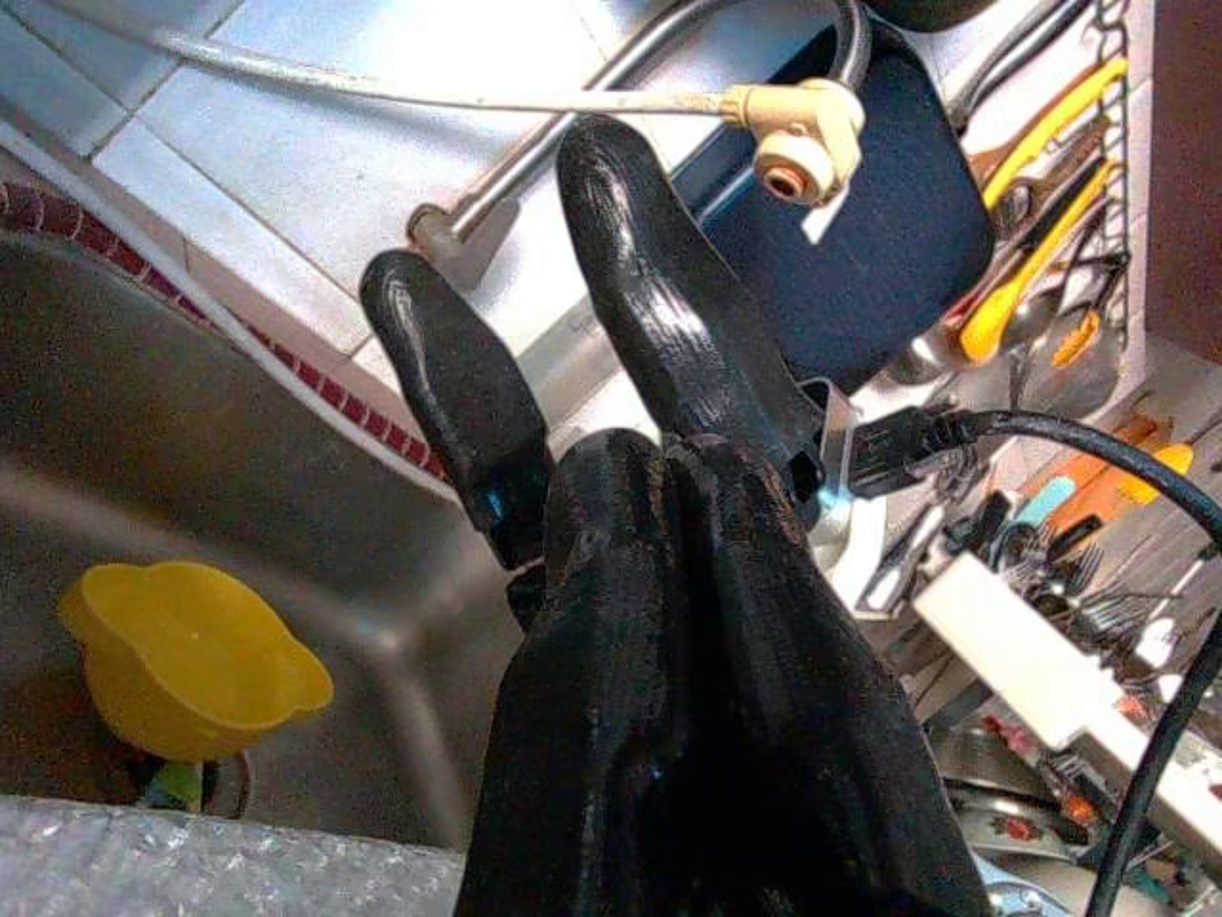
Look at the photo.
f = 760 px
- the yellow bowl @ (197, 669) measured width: 4.0 inches.
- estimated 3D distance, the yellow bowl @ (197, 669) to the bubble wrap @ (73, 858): 11.5 inches.
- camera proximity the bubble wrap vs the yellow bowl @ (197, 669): The bubble wrap.
